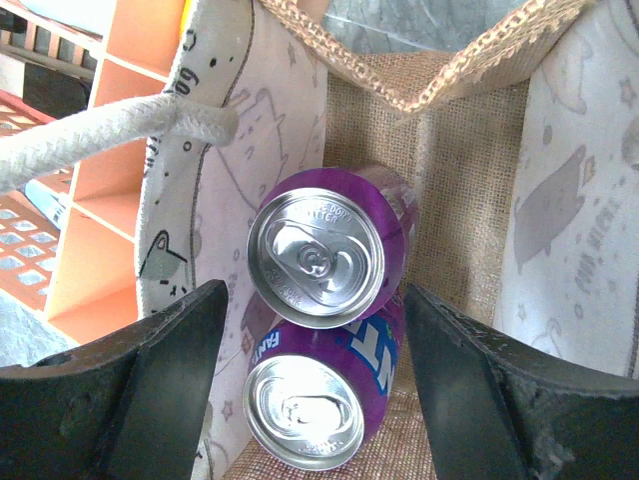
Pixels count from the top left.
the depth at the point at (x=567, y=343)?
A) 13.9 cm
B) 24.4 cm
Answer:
A
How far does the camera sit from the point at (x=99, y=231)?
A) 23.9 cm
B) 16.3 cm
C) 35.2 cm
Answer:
A
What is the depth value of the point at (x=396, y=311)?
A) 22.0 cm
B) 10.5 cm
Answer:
A
